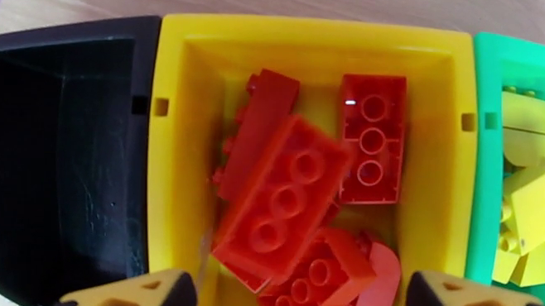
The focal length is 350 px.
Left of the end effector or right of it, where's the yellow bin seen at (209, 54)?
left
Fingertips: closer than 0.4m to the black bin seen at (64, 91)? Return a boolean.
true
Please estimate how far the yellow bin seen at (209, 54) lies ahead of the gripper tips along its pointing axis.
0.08m
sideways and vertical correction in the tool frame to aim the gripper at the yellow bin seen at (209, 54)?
left: 0.04m; up: 0.04m
